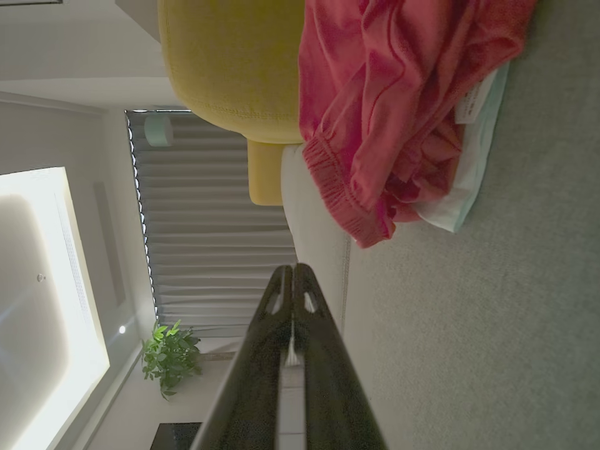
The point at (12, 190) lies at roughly 2.16m from the camera.
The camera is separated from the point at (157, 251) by 3.99m.
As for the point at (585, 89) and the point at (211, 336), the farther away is the point at (211, 336).
